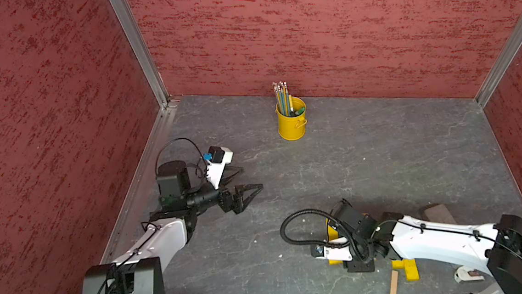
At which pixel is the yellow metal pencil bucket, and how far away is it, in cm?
(293, 128), 106.8 cm
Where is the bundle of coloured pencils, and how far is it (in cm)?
(284, 100), 104.3 cm
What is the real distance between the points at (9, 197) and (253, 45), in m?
0.724
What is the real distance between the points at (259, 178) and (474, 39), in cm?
81.9
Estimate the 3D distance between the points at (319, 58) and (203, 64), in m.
0.405
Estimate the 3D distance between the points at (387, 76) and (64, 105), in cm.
95.2
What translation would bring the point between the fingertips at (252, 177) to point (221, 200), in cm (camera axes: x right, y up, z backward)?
-5.8, -4.1, 7.7
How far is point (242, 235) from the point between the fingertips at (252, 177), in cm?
18.1
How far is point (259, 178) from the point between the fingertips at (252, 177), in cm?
18.4
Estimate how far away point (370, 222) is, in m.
0.693
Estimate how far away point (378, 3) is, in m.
0.973
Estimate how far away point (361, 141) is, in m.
1.119
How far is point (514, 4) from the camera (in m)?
0.987
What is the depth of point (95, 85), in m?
0.877
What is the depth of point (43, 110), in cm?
70.5
